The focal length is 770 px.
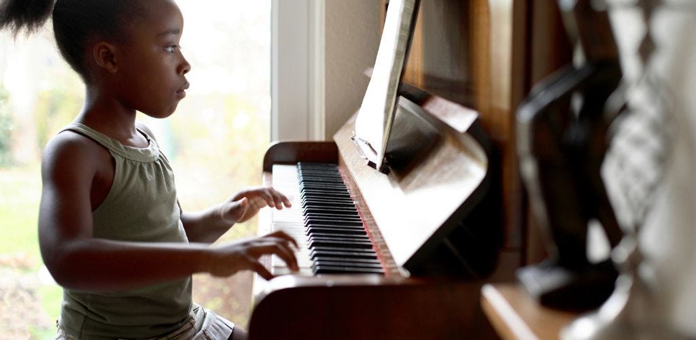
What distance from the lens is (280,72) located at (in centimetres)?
251

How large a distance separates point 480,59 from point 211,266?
0.49 m

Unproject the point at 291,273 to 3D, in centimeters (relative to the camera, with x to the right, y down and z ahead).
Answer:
(-8, 14, 107)

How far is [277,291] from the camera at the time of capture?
38.4 inches

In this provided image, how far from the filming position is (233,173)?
255 cm

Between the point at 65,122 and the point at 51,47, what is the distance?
243mm

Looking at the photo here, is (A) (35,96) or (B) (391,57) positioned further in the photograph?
(A) (35,96)

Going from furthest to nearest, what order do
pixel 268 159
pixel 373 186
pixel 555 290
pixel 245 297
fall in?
pixel 245 297, pixel 268 159, pixel 373 186, pixel 555 290

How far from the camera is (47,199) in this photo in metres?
1.24

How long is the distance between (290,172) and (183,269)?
3.05 ft

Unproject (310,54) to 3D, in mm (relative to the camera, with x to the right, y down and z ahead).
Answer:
(-121, -378, 2498)

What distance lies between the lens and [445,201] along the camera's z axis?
41.1 inches

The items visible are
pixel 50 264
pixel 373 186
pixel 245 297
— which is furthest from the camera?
pixel 245 297

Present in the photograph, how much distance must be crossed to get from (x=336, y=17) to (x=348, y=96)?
0.24 meters

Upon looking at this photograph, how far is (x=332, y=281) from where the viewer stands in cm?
99

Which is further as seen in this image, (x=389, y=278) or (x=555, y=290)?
(x=389, y=278)

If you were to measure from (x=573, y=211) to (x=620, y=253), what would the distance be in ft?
0.24

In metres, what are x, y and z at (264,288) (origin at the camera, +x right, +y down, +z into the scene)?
(-0.11, 0.15, 0.99)

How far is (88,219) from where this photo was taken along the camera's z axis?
1.23m

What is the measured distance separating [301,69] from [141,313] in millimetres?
1239

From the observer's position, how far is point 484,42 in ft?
3.59

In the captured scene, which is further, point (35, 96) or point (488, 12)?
point (35, 96)

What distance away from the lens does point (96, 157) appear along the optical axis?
1.38 meters
